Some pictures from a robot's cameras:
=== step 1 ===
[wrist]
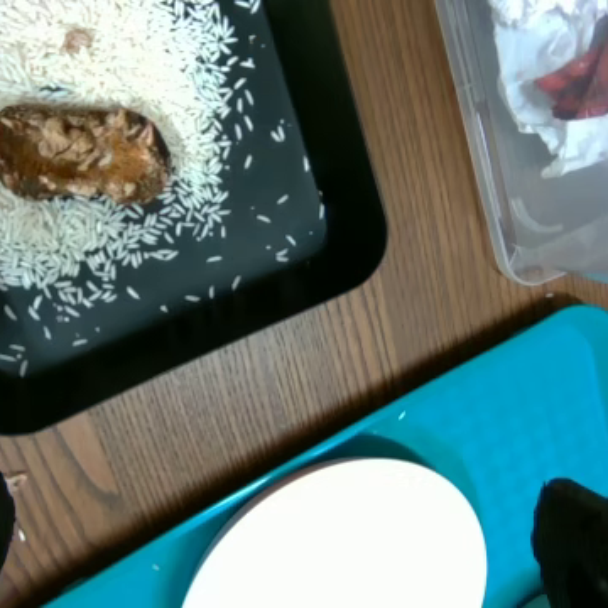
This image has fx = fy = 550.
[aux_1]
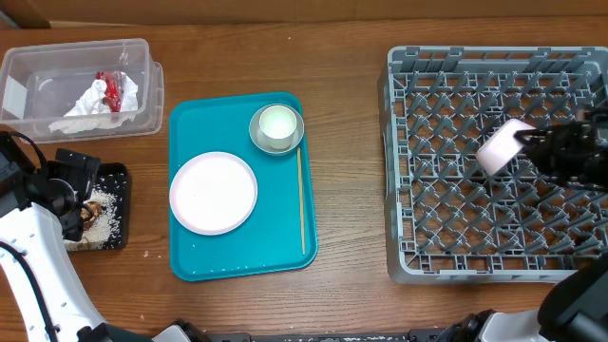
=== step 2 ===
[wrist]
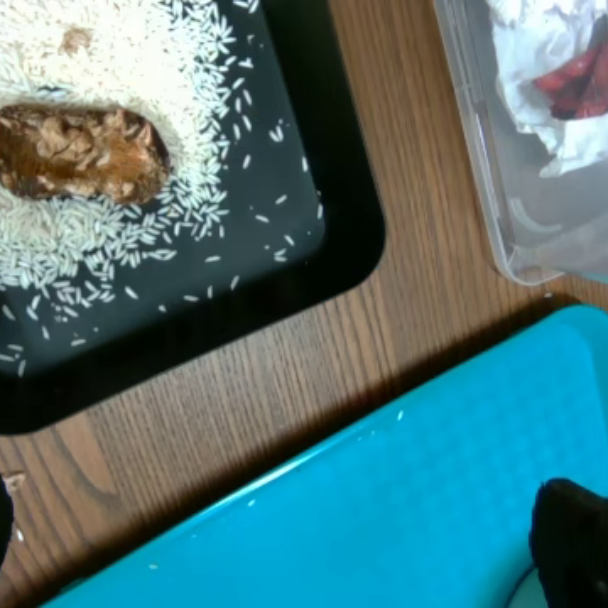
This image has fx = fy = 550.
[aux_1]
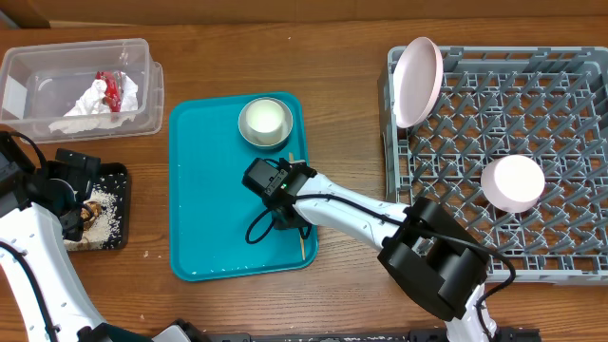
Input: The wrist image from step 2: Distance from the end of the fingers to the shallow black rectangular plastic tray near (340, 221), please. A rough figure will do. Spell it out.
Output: One hundred eighty-eight millimetres
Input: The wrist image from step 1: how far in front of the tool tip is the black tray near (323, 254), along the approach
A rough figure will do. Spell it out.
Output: One hundred eighty-four millimetres
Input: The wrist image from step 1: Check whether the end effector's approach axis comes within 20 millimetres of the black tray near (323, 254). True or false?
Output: False
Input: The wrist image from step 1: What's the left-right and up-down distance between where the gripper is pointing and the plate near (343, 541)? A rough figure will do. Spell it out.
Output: Right: thirty-eight millimetres / down: one hundred eighty millimetres
